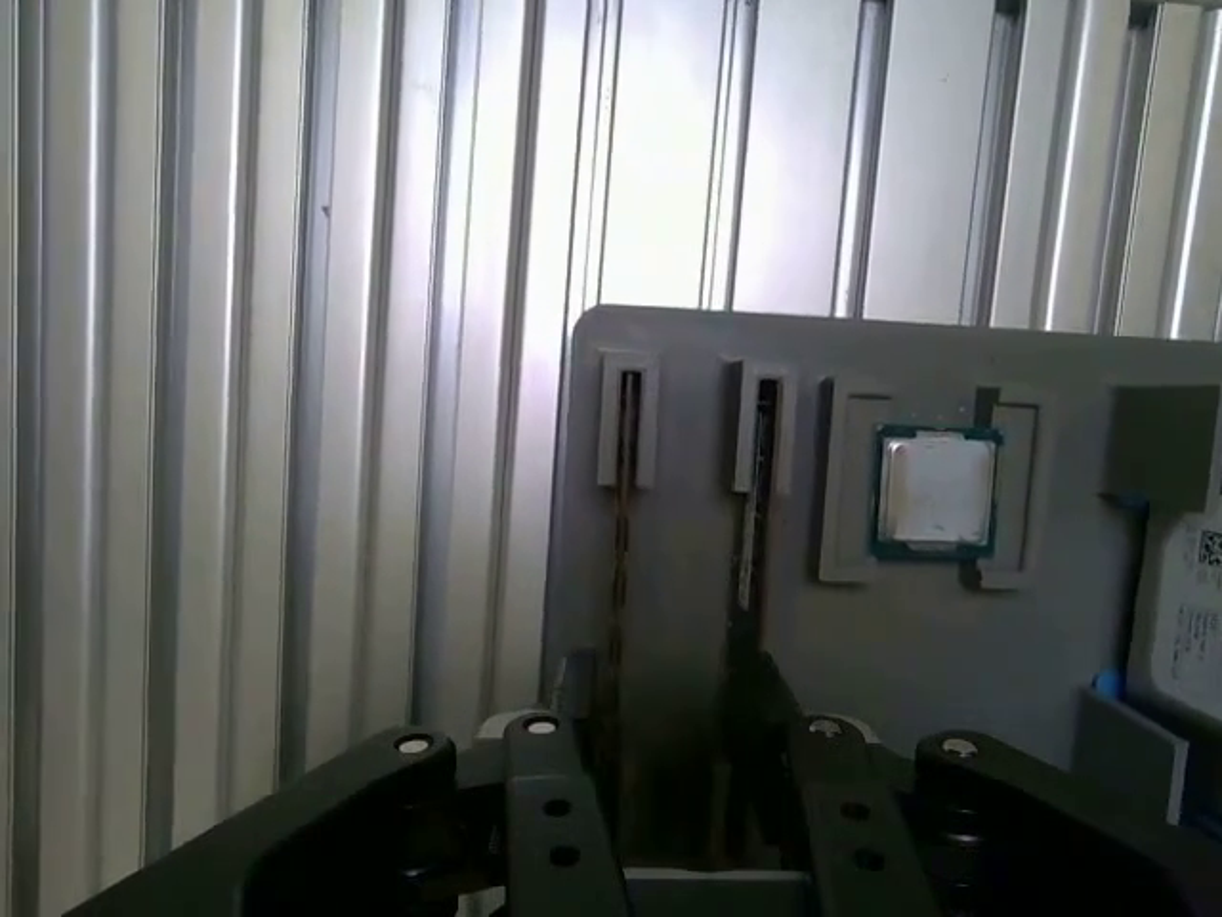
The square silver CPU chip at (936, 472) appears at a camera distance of 20.8 cm.
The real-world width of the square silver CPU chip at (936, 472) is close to 3.3 cm.
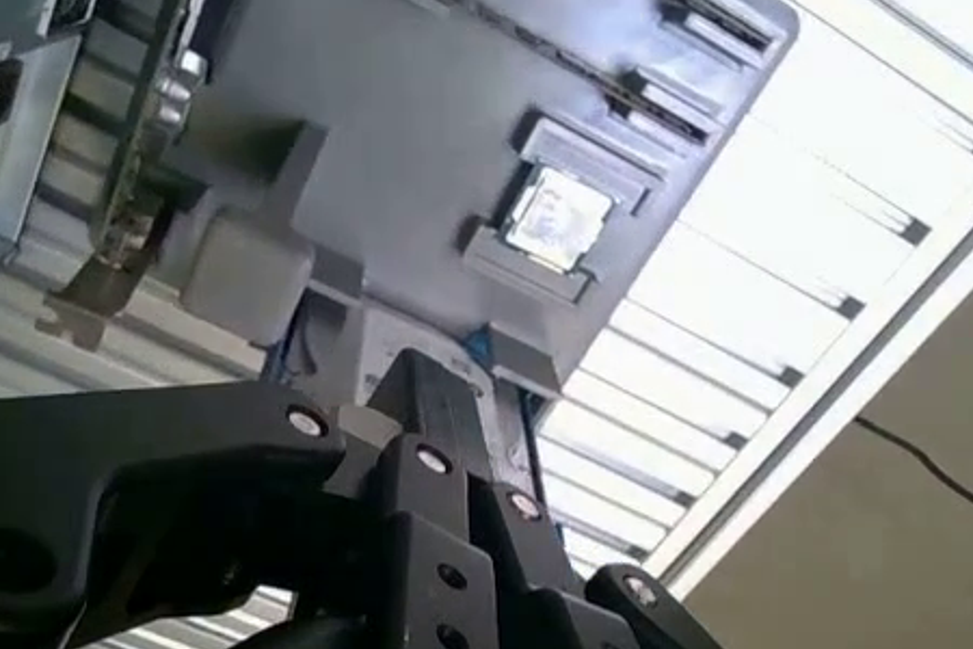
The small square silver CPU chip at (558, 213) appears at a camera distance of 33.6 cm.
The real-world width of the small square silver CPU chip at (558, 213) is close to 3.6 cm.
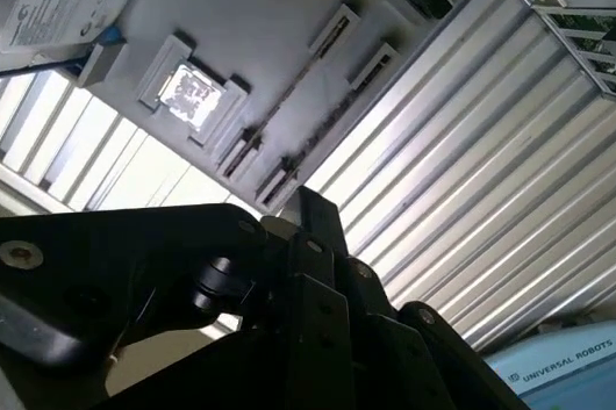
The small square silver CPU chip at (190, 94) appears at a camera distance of 31.9 cm.
